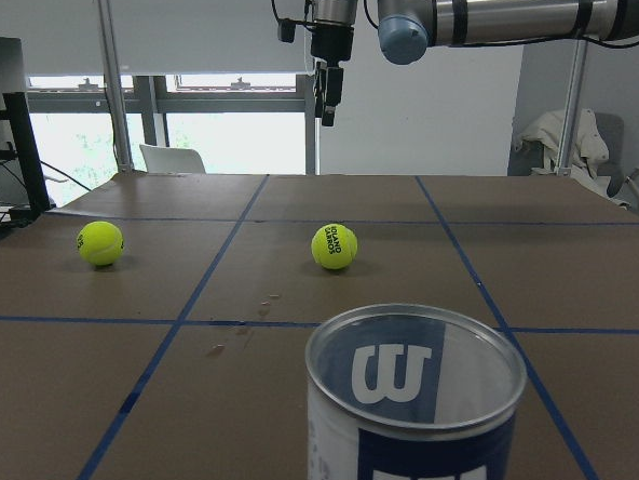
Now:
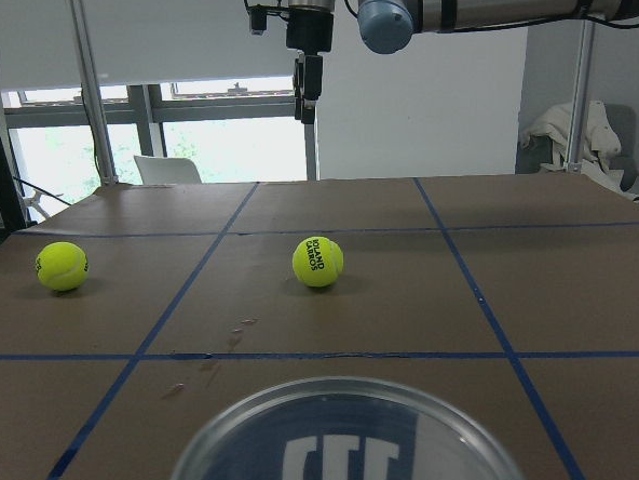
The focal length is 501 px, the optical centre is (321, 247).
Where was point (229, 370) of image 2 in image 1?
[262, 335]
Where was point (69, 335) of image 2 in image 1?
[114, 303]
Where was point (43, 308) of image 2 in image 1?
[85, 280]
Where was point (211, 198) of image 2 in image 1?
[225, 187]
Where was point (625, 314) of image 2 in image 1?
[605, 299]
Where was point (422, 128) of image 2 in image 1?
[420, 128]
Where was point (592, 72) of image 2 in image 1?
[584, 84]
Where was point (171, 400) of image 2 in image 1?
[214, 357]
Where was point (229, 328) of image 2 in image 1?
[257, 301]
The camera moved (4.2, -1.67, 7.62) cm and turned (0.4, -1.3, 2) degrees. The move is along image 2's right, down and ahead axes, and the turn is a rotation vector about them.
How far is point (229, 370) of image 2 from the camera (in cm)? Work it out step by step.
In image 1: (262, 335)
Lens distortion: small
Without the rotation = (262, 335) rotated by (-0.4, 1.3, -2) degrees = (277, 340)
Shift in x = 277 − 229 = 48 px
Pixels from centre = 277 − 321 = -44 px
Depth = (focal length × move right − pixels from centre × move ahead) / shift = (501 × 4.2 − (-44) × 7.62) / 48 = (2104.2 − (-335.28)) / 48 = 2439.48 / 48 = 50.8 cm
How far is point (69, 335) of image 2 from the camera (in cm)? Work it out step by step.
In image 1: (114, 303)
Lens distortion: small
Without the rotation = (114, 303) rotated by (-0.4, 1.3, -2) degrees = (129, 313)
Shift in x = 129 − 69 = 60 px
Pixels from centre = 129 − 321 = -192 px
Depth = (focal length × move right − pixels from centre × move ahead) / shift = (501 × 4.2 − (-192) × 7.62) / 60 = (2104.2 − (-1463.04)) / 60 = 3567.24 / 60 = 59.5 cm
